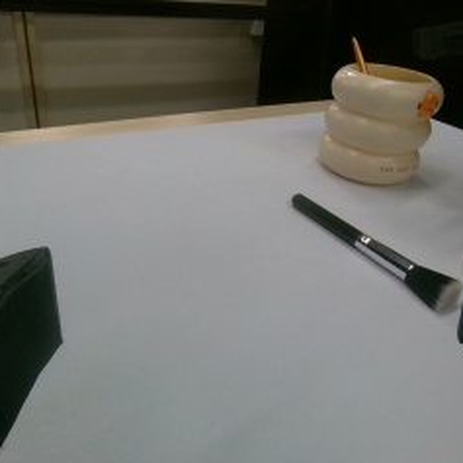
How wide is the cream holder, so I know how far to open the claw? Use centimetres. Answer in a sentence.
Side to side, the width of the cream holder is about 9.5 cm.
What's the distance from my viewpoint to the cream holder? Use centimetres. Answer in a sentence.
The camera sees the cream holder at a depth of 36.5 cm.
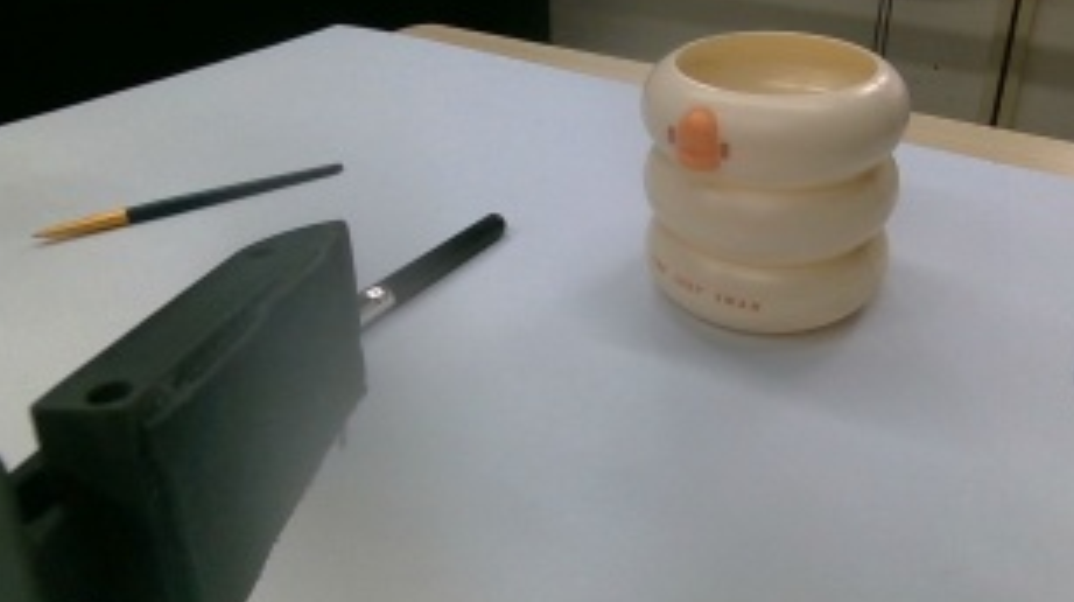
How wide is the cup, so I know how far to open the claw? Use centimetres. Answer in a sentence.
Side to side, the width of the cup is about 9.5 cm.
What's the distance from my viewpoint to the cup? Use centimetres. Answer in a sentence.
The camera sees the cup at a depth of 25.8 cm.
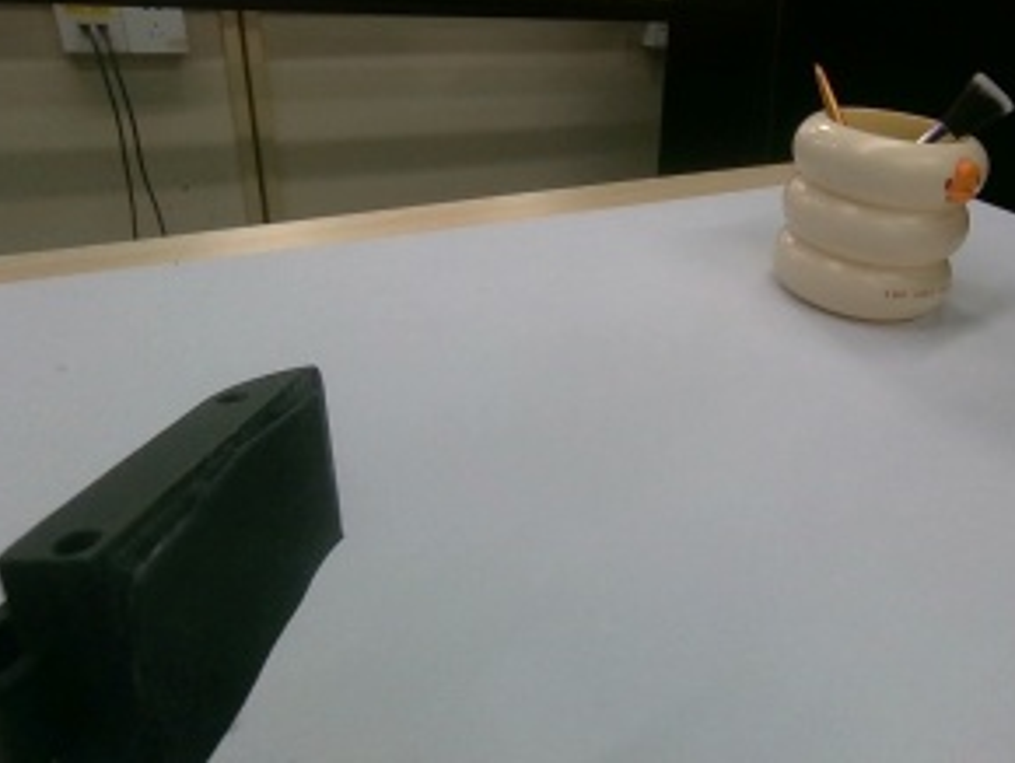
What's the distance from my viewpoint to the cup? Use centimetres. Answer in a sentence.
The camera sees the cup at a depth of 37.9 cm.
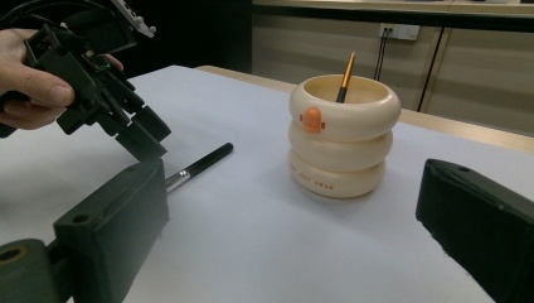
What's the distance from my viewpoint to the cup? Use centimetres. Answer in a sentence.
The camera sees the cup at a depth of 22.5 cm.
